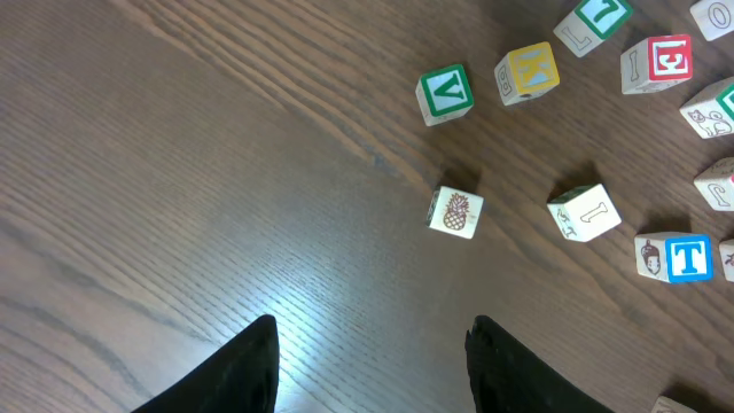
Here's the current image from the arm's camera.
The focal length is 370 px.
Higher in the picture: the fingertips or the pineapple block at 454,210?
The pineapple block at 454,210.
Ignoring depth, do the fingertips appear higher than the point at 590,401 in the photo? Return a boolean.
True.
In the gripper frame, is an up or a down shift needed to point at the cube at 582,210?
Down.
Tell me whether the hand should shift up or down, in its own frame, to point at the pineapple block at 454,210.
Down.
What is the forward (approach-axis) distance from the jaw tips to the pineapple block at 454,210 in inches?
About 6.1 inches.
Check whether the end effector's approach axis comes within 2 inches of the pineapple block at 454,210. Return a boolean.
False
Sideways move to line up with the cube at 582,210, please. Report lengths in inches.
5.7 inches to the right.
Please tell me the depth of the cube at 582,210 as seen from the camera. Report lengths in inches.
About 9.8 inches.
